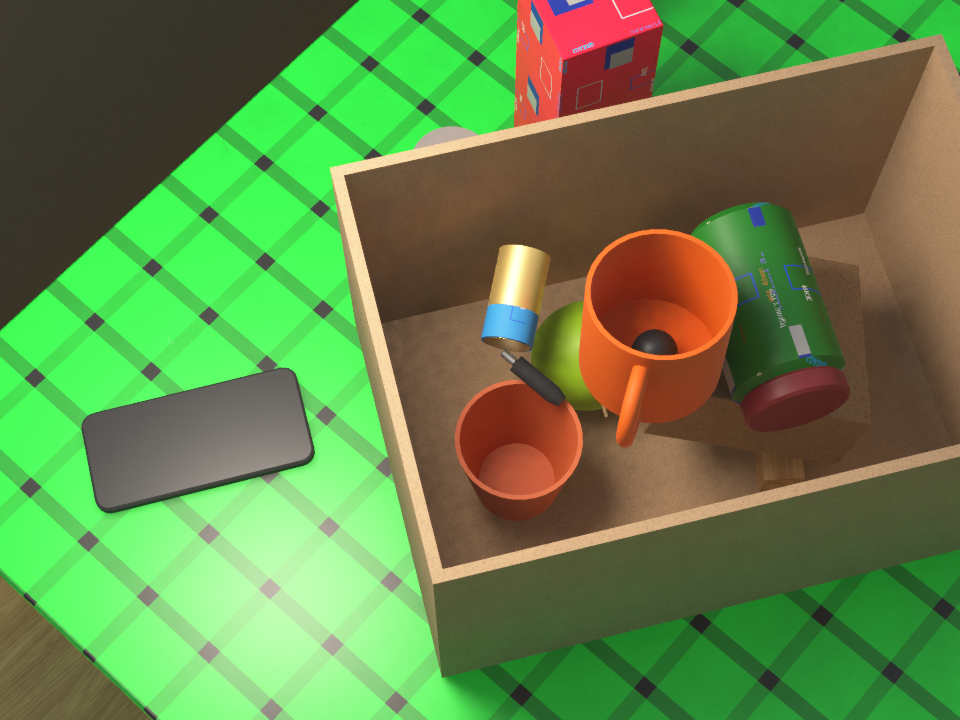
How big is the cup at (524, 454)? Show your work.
True span ≈ 8.2 cm
Edge pixels: (458, 421), (569, 476)
Span in the image = √((569 − 458)² + (476 − 421)²) = 124 px
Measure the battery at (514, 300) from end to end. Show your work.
True span ≈ 6.5 cm
Edge pixels: (505, 348), (526, 246)
Span in the image = √((526 − 505)² + (348 − 246)²) = 104 px
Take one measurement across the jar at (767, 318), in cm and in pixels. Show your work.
True span ≈ 13.9 cm
Edge pixels: (731, 208), (803, 424)
Span in the image = √((803 − 731)² + (424 − 208)²) = 228 px
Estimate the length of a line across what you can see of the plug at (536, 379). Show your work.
True span ≈ 4.9 cm
Edge pixels: (502, 351), (562, 401)
Span in the image = √((562 − 502)² + (401 − 351)²) = 78 px
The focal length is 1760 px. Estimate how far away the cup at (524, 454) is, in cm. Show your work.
Depth = focal length × true span / span in the image = 1760 × 8.2 / 124 = 116.4 cm
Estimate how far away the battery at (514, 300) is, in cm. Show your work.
Depth = focal length × true span / span in the image = 1760 × 6.5 / 104 = 110.0 cm
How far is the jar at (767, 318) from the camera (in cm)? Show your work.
Depth = focal length × true span / span in the image = 1760 × 13.9 / 228 = 107.3 cm
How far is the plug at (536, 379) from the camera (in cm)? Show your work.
Depth = focal length × true span / span in the image = 1760 × 4.9 / 78 = 110.6 cm
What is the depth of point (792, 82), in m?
1.064
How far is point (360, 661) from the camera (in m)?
1.142
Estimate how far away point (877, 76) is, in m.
1.084
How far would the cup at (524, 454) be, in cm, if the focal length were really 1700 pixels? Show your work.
Depth = focal length × true span / span in the image = 1700 × 8.2 / 124 = 112.4 cm
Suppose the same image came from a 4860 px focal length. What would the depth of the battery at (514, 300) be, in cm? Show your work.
Depth = focal length × true span / span in the image = 4860 × 6.5 / 104 = 303.8 cm
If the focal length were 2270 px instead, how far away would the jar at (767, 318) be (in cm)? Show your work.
Depth = focal length × true span / span in the image = 2270 × 13.9 / 228 = 138.4 cm
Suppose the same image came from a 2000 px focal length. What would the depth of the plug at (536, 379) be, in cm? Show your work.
Depth = focal length × true span / span in the image = 2000 × 4.9 / 78 = 125.6 cm
